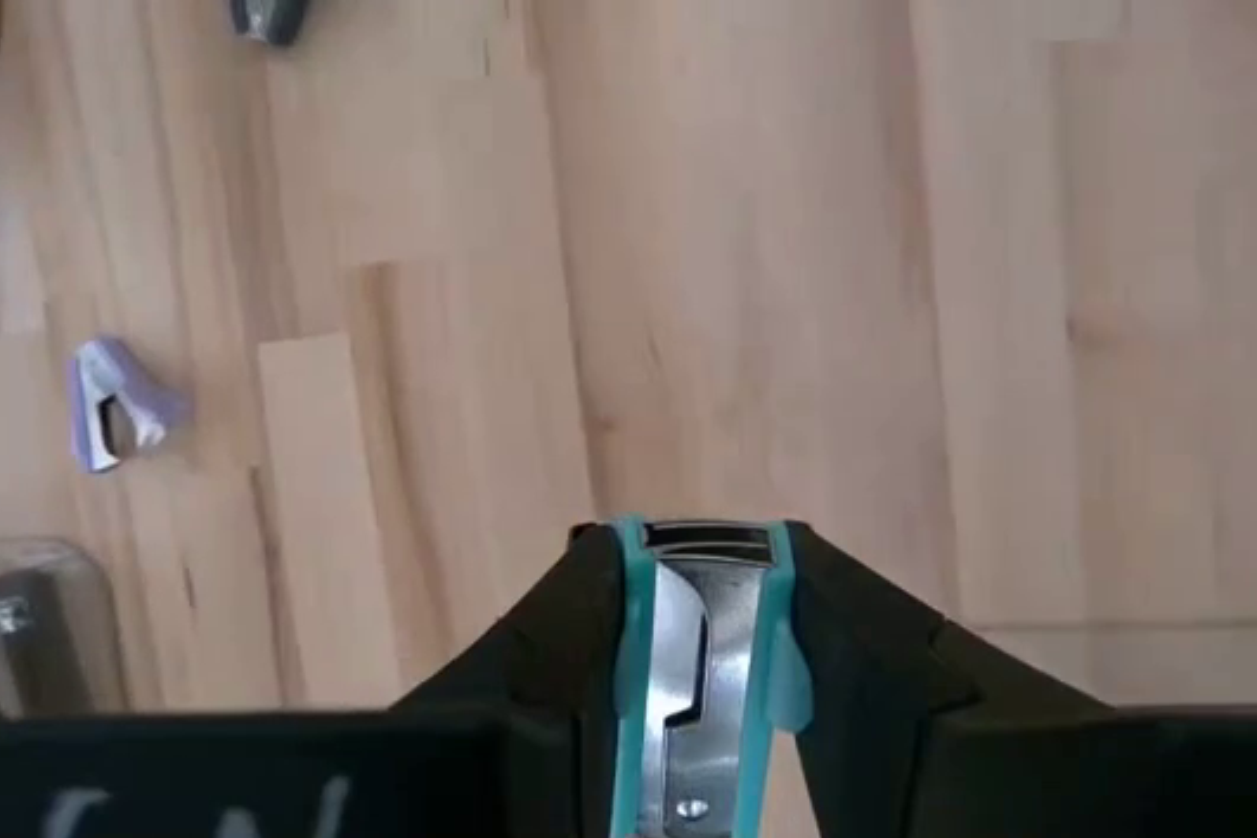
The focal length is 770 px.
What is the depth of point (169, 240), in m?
0.32
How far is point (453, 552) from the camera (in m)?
0.32
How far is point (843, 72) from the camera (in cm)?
28.4
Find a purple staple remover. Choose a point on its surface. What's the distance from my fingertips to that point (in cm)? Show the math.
Where the fingertips would meet: at (702, 567), depth ~ 11.0 cm
Purple staple remover: at (112, 387), depth ~ 31.5 cm
Forward = object depth - fingertip depth = 31.5 - 11.0 = 20.5 cm
Right of the fingertips ~ -22.5 cm
Down from the fingertips ~ -3.8 cm
Distance = sqrt(forward**2 + right**2 + down**2) = sqrt(20.5**2 + (-22.5)**2 + (-3.8)**2) = 30.7 cm
